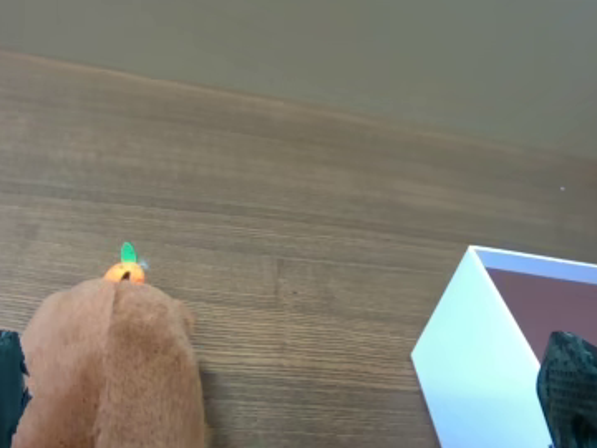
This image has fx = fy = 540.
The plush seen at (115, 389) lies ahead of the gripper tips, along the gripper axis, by 0.063 metres.
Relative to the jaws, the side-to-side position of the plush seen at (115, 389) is 0.059 metres left.
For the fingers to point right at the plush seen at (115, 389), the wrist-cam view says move down.
